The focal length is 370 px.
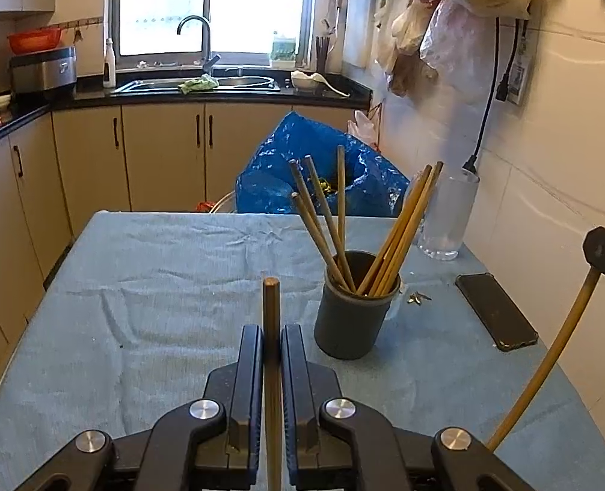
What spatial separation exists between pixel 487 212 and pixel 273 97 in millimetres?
1005

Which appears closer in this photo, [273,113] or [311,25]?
[273,113]

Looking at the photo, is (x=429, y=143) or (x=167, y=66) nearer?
(x=429, y=143)

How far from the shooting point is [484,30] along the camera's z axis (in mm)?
637

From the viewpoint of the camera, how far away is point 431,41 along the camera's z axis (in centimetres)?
68.2

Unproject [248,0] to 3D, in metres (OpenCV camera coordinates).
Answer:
(-0.274, -1.348, 1.697)

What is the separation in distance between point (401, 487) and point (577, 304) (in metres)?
0.149

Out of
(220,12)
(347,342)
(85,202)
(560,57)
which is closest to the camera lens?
(347,342)

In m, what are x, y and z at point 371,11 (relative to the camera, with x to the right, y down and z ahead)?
(0.312, -0.990, 1.324)

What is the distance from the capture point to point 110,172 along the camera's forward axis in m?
1.471

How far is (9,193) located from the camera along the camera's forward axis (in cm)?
101.4

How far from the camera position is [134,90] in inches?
55.13

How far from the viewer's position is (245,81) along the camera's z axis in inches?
63.35

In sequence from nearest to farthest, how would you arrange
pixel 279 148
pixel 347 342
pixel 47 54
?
pixel 347 342
pixel 279 148
pixel 47 54

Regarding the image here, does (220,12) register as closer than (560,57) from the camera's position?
No

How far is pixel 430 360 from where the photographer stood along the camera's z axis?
41.1cm

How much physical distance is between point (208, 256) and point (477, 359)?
40.4 cm

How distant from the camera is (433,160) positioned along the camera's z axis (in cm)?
99.9

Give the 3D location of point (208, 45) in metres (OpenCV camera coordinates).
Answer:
(-0.481, -1.068, 1.715)

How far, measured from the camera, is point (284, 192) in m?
0.894

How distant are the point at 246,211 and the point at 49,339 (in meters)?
0.542

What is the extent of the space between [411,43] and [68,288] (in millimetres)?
1001

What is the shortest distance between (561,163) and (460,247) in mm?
254
